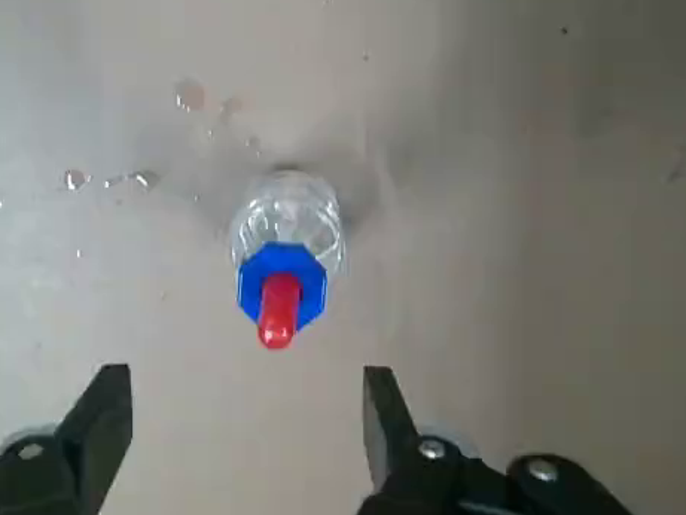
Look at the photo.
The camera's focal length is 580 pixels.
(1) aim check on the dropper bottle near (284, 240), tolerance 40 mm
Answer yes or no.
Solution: Yes.
